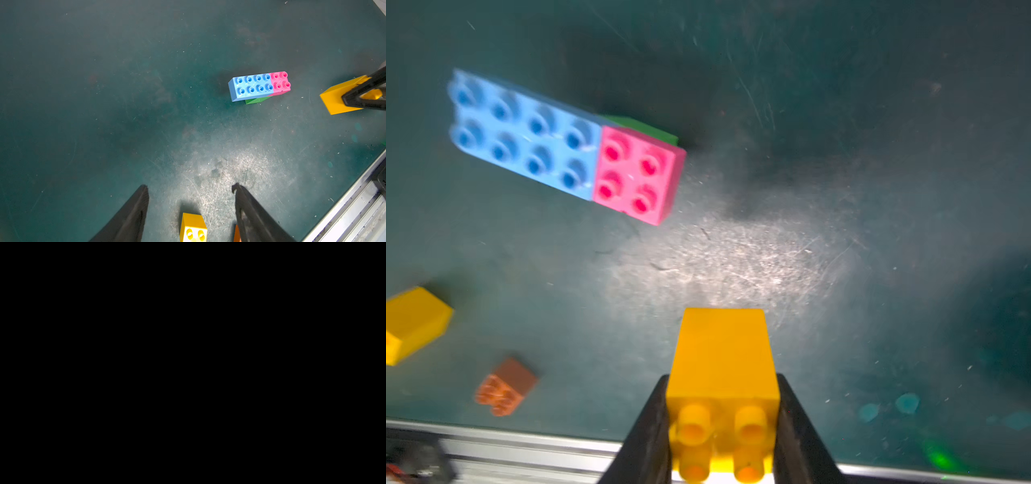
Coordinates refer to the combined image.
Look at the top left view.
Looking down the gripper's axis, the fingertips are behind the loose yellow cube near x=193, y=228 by 4 cm.
